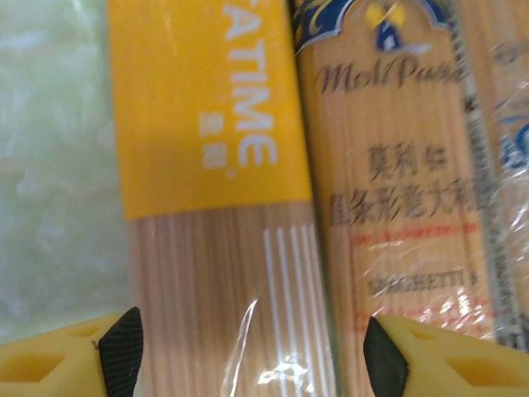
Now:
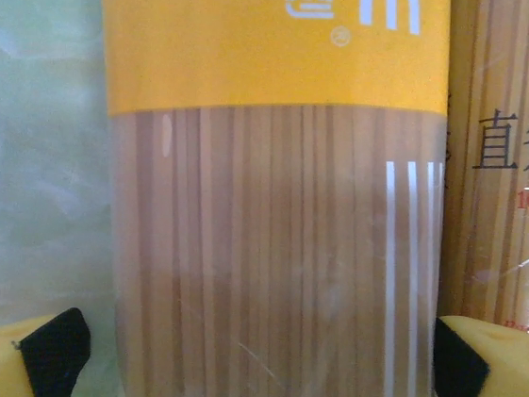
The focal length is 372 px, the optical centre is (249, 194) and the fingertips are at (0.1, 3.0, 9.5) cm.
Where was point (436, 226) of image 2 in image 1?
[303, 261]
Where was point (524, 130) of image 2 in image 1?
[349, 202]
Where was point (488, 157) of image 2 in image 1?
[335, 218]
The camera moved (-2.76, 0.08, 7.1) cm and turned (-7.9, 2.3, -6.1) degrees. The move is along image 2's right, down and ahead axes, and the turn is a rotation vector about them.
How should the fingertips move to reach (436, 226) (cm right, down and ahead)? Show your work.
In image 1: (303, 261)
Lens distortion: small
With the camera's turn undone = (303, 261) rotated by (7.9, -2.3, 6.1) degrees = (283, 213)
Disparity in x = 283 - 436 = -153 px
Pixels from centre = 283 - 249 = 34 px
Depth = (focal length * move right - pixels from centre * move ahead) / disparity = (372 * (-2.76) - 34 * 7.1) / (-153) = (-1026.72 - 241.4) / (-153) = -1268.12 / (-153) = 8.3 cm
Right of the camera = (x - centre x) * depth / focal length = (436 - 249) * 8.3 / 372 = 4.2 cm
Down from the camera = (y - centre y) * depth / focal length = (226 - 194) * 8.3 / 372 = 0.7 cm
From the fingertips = (right, down, depth) - fingertips = (4.2, 0.7, 8.3) - (0.1, 3.0, 9.5) = (4.1, -2.3, -1.2) cm
Is that point where the fingertips would close? no
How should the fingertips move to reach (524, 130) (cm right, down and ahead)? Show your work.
In image 1: (349, 202)
Lens distortion: small
With the camera's turn undone = (349, 202) rotated by (7.9, -2.3, 6.1) degrees = (335, 161)
Disparity in x = 335 - 524 = -189 px
Pixels from centre = 335 - 249 = 86 px
Depth = (focal length * move right - pixels from centre * move ahead) / disparity = (372 * (-2.76) - 86 * 7.1) / (-189) = (-1026.72 - 610.6) / (-189) = -1637.32 / (-189) = 8.7 cm
Right of the camera = (x - centre x) * depth / focal length = (524 - 249) * 8.7 / 372 = 6.4 cm
Down from the camera = (y - centre y) * depth / focal length = (130 - 194) * 8.7 / 372 = -1.5 cm
From the fingertips = (right, down, depth) - fingertips = (6.4, -1.5, 8.7) - (0.1, 3.0, 9.5) = (6.3, -4.5, -0.8) cm
Is that point where the fingertips would close? no
